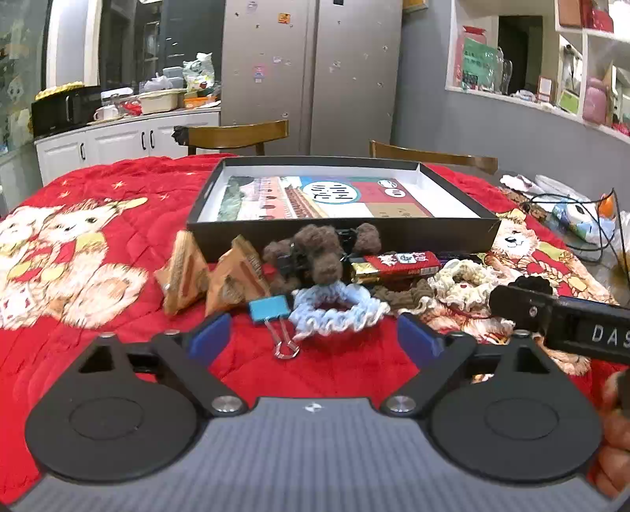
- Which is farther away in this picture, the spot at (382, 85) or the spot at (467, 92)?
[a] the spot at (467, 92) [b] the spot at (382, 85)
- [b] the spot at (382, 85)
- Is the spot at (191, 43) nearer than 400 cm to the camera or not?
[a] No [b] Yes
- [b] Yes
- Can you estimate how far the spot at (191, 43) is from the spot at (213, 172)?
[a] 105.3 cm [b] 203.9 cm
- [b] 203.9 cm
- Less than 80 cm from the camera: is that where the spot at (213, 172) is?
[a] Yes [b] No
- [a] Yes
